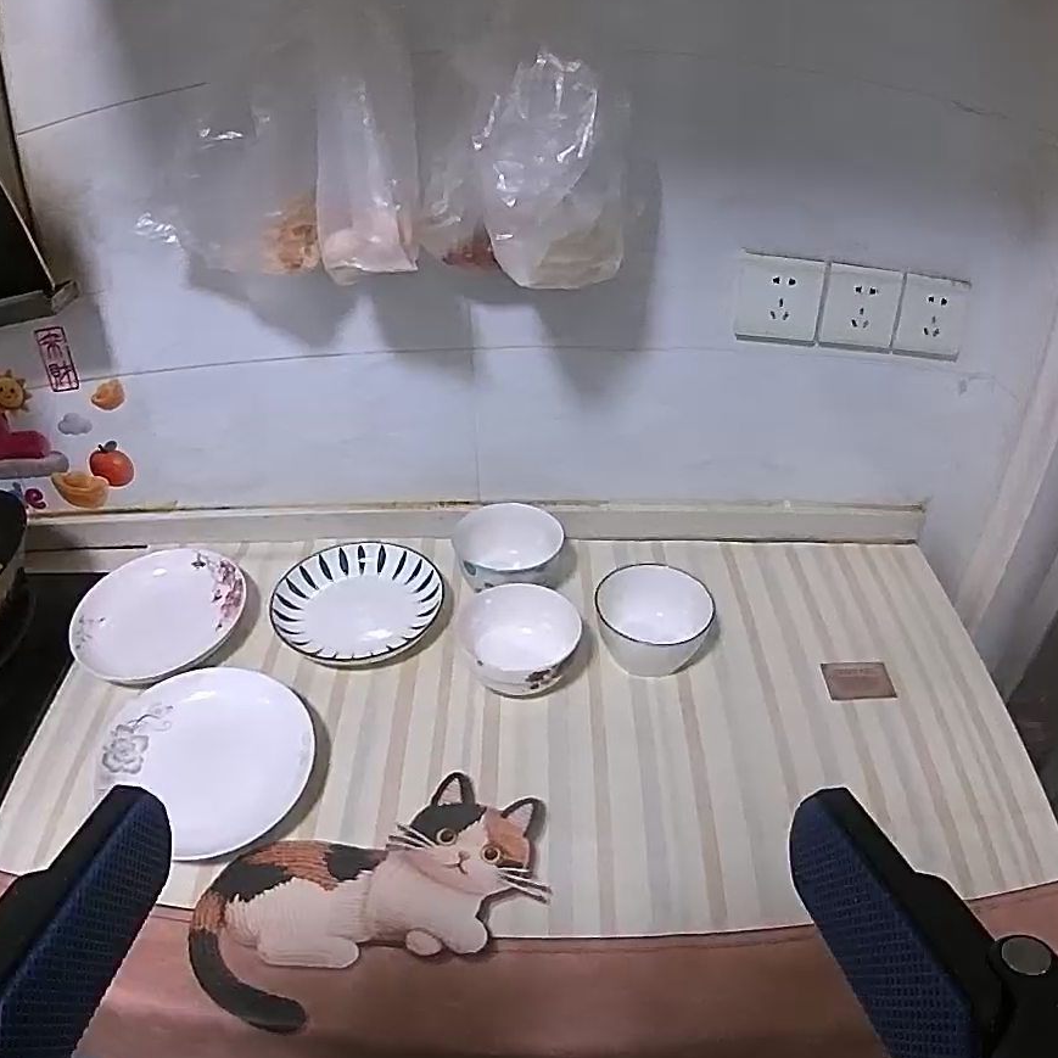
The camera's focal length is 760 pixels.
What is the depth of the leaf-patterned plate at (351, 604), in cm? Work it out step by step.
Real size: about 19.5 cm
Opposite edges: (269, 603), (442, 603)
Apparent size = 442 - 269 = 173 px
Depth = focal length * real size / apparent size = 760 * 19.5 / 173 = 85.7 cm
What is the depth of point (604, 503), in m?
0.906
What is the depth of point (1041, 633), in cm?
73.2
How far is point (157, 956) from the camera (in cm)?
52.7
